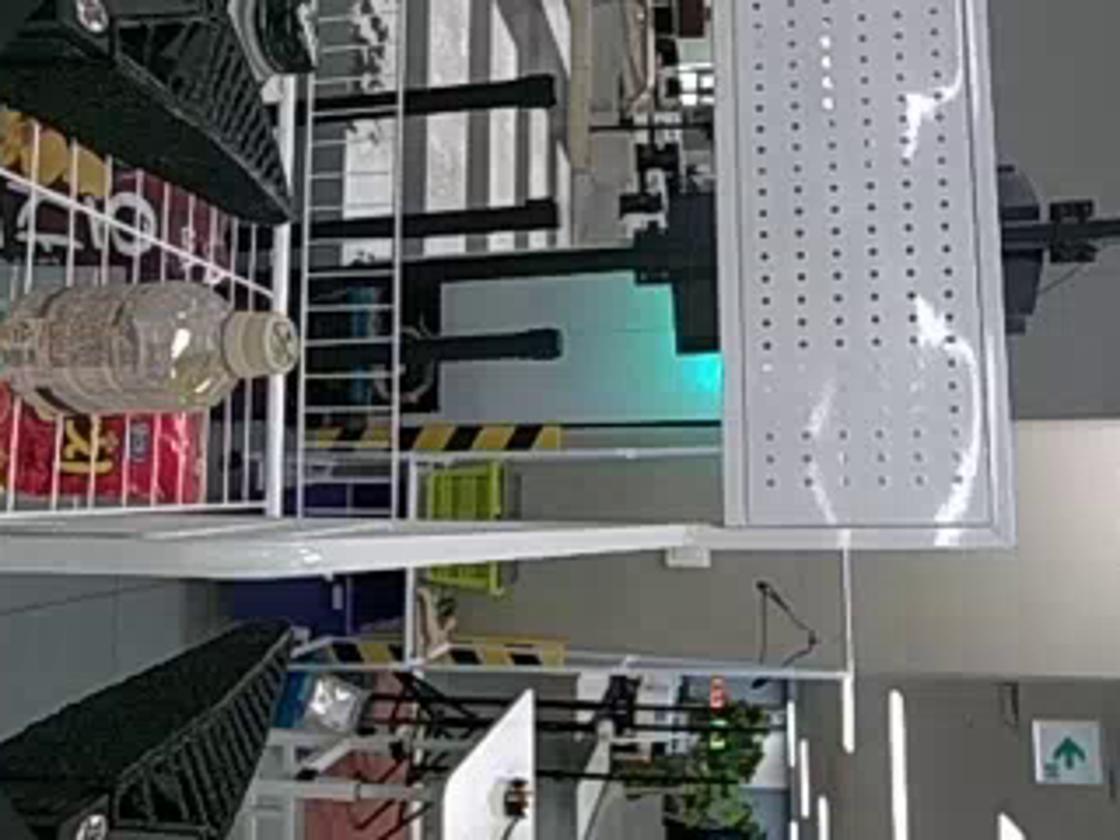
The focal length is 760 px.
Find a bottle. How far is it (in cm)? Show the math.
Position in the image: (148, 348)
Opposite edges: (2, 354), (295, 342)
Size in the image = sqrt((295 - 2)^2 + (354 - 342)^2) = 293 px
Physical size ≈ 13.2 cm
Depth = focal length * physical size / size in the image = 760 * 13.2 / 293 = 34.2 cm
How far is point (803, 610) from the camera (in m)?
1.98
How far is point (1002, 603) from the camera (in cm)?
191.4
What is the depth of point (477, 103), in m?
1.76
